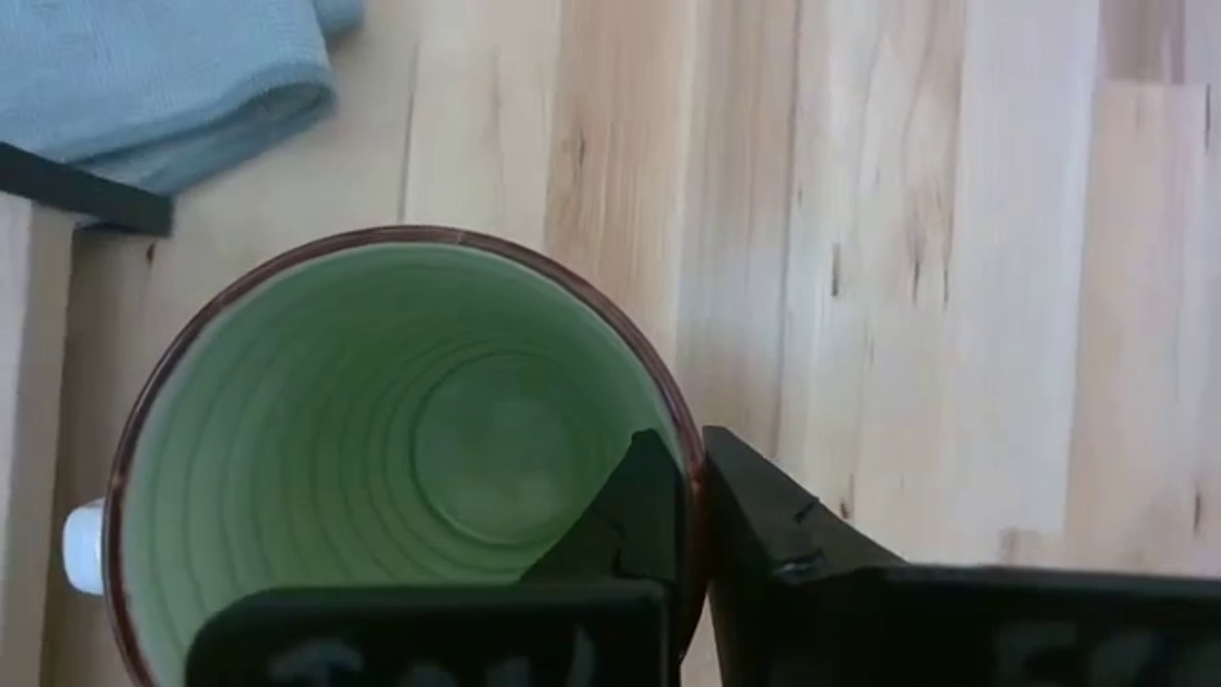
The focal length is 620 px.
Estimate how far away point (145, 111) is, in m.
0.178
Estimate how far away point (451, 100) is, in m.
0.195
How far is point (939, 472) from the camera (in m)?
0.200
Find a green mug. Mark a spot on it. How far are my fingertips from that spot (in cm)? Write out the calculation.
Where the fingertips would meet: pixel (672, 451), depth ≈ 10.9 cm
Green mug: pixel (401, 397), depth ≈ 15.4 cm
Forward = object depth - fingertip depth = 15.4 - 10.9 = 4.5 cm
Right of the fingertips ≈ -6.3 cm
Down from the fingertips ≈ -0.5 cm
Total distance = sqrt(forward^2 + right^2 + down^2) = sqrt(4.5^2 + (-6.3)^2 + (-0.5)^2) = 7.8 cm
